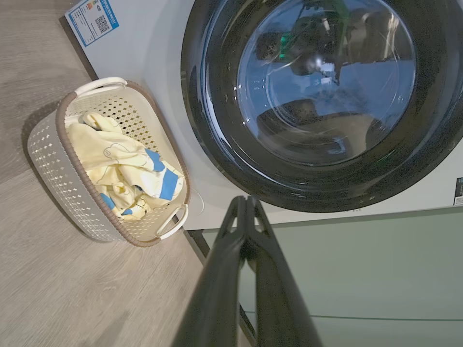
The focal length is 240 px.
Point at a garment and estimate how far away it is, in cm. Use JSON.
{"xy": [137, 181], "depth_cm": 43.2}
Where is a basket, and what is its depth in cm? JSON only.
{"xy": [113, 97], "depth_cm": 47.5}
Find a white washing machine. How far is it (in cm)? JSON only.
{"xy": [355, 107], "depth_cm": 42.9}
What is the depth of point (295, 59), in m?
0.43
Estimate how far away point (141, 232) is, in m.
0.48
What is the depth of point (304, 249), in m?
0.62
